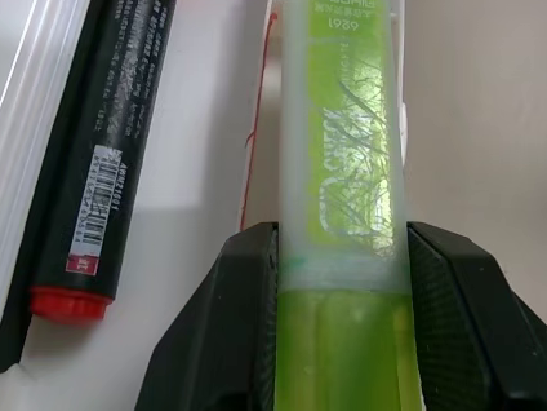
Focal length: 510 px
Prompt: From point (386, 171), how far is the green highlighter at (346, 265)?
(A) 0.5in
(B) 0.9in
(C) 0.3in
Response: B

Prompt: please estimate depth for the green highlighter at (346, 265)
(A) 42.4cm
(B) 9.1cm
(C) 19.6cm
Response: B

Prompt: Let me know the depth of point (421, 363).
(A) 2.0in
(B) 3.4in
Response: B

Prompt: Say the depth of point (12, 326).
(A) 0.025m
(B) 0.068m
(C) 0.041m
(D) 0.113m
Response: D

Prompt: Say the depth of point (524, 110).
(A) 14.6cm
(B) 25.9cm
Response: A

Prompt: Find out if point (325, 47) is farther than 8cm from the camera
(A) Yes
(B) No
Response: A

